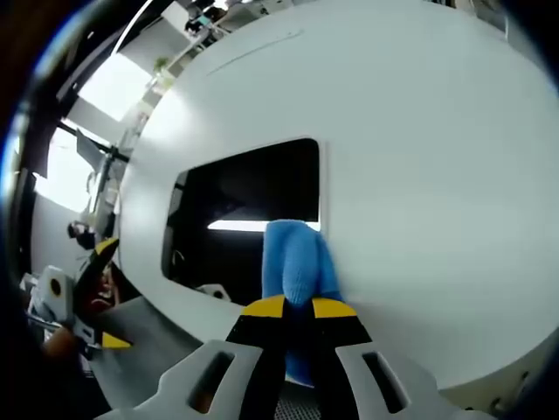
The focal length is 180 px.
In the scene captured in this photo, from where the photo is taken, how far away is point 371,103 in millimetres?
155

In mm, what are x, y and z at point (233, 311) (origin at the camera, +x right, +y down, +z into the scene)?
(-55, 96, 157)

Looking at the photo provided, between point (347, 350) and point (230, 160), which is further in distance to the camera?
point (230, 160)

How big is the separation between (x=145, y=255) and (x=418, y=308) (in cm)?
39.6

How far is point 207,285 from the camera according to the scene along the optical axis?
0.173m

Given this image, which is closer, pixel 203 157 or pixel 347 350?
pixel 347 350

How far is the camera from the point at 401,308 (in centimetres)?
10.4

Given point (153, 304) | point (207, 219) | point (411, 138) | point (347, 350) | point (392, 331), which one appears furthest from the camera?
point (153, 304)

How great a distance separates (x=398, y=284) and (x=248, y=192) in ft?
0.513

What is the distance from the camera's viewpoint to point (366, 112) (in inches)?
6.10

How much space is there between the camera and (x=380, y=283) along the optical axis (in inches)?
4.57

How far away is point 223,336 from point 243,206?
14.0cm

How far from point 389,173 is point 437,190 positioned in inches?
1.76

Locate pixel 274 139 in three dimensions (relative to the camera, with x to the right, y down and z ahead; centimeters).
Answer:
(-1.6, -8.2, 19.1)

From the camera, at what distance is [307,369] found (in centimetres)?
8.4

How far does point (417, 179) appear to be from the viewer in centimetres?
12.2

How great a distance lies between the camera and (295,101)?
197mm
